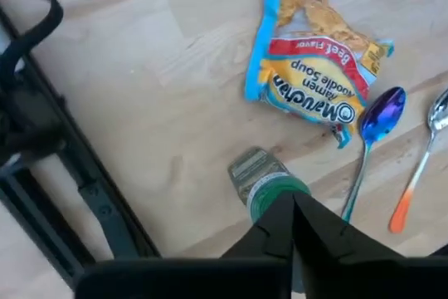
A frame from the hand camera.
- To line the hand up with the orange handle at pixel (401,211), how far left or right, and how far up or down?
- Shift 16.0 cm right and 12.8 cm down.
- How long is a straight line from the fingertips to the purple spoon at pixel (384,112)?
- It's 21.4 cm.
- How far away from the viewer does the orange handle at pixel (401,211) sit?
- Maybe 33.4 cm.
